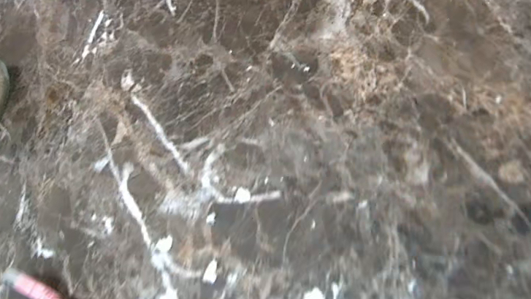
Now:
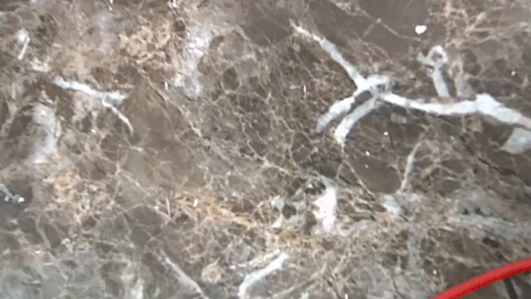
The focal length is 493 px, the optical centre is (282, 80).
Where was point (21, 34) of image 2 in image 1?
out of view
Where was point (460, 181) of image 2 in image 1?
out of view
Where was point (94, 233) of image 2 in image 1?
[379, 110]
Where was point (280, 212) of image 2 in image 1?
out of view
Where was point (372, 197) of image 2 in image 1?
out of view
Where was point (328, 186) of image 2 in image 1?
out of view
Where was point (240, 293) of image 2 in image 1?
out of view
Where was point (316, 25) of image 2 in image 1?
out of view
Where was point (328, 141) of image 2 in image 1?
out of view
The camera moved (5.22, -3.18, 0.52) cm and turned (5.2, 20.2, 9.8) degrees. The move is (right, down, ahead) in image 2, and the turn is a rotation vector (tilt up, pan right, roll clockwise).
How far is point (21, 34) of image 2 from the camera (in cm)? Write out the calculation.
Same point in image 1: out of view, so can't triangulate
Depth ≈ 27.9 cm
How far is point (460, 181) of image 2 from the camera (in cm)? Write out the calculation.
Same point in image 1: out of view, so can't triangulate
Depth ≈ 17.8 cm
